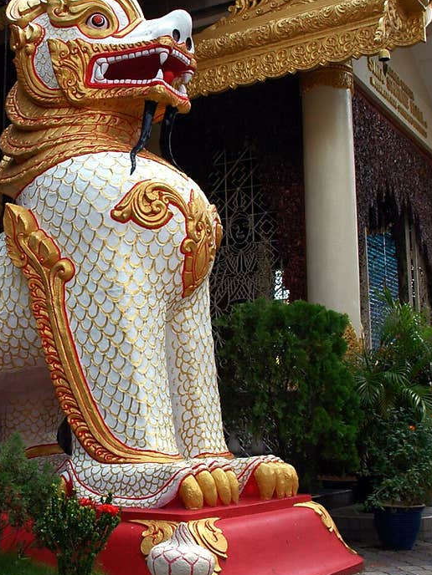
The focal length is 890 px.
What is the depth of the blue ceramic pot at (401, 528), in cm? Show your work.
Endpoints: (373, 520), (421, 520)
Real size ≈ 29.3 cm
Size in the image = 421 − 373 = 48 px
Depth = focal length × real size / size in the image = 890 × 29.3 / 48 = 543.3 cm
